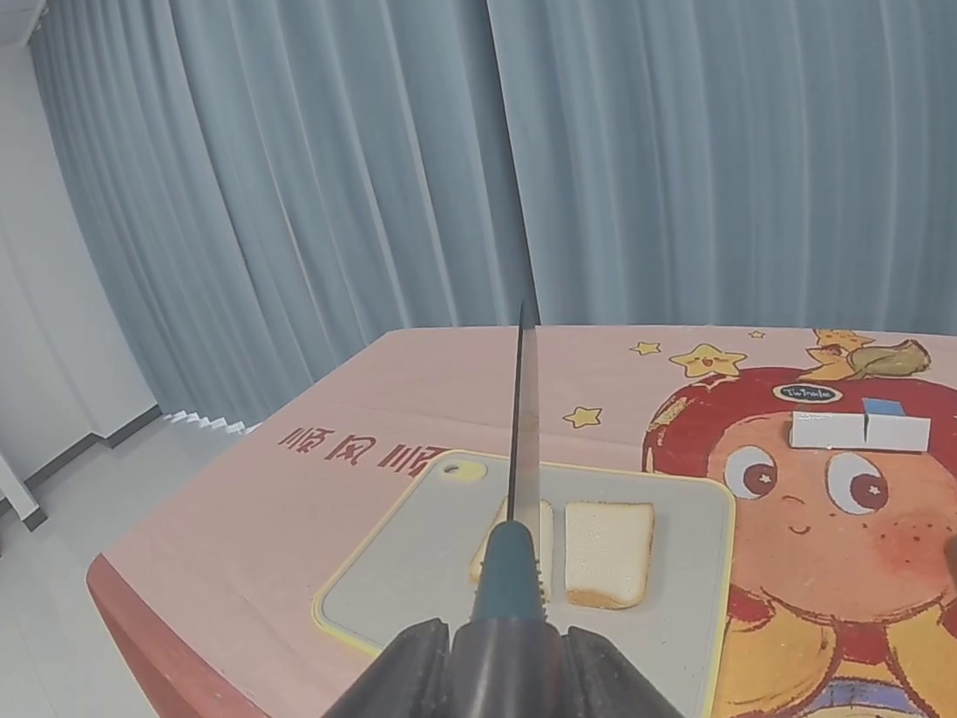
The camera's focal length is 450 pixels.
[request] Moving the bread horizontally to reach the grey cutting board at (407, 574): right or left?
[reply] Left
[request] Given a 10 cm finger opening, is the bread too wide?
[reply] No
